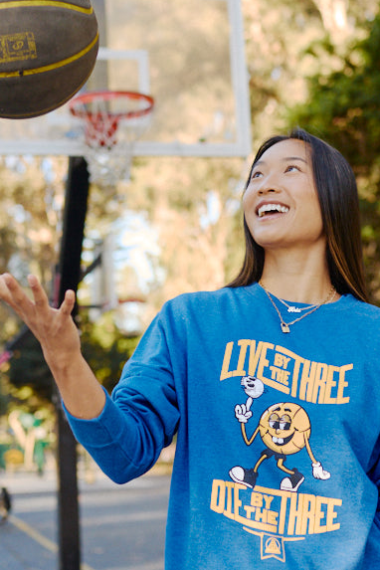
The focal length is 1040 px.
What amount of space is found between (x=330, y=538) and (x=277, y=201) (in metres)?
0.75

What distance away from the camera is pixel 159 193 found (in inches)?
1081

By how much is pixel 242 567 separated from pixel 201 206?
2566cm

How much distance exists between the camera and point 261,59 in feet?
83.7

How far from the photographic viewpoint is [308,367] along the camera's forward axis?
2177mm

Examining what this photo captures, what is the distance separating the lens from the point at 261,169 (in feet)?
7.88

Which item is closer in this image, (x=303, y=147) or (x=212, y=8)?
(x=303, y=147)

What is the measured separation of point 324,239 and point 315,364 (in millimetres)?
354

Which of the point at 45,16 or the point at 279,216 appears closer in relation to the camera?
the point at 279,216

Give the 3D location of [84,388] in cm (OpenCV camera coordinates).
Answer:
(-19, 19, 190)

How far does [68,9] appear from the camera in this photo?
3251 millimetres

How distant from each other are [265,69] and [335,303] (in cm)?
2384

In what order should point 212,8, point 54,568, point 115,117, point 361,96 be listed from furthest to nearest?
1. point 361,96
2. point 54,568
3. point 212,8
4. point 115,117

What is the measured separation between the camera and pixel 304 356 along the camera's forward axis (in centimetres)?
219

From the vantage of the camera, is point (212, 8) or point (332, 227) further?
point (212, 8)

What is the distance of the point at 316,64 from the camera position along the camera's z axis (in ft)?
65.4

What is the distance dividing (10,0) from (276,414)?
171cm

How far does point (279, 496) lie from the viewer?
2.08 m

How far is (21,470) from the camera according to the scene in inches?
1272

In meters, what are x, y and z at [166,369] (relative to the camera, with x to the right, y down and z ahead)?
(-0.05, 0.18, 2.25)

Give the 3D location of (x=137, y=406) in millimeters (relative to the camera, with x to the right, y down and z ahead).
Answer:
(-106, 246, 2124)

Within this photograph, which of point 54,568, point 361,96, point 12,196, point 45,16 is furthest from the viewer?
point 12,196

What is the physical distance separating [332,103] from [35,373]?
16.7 m
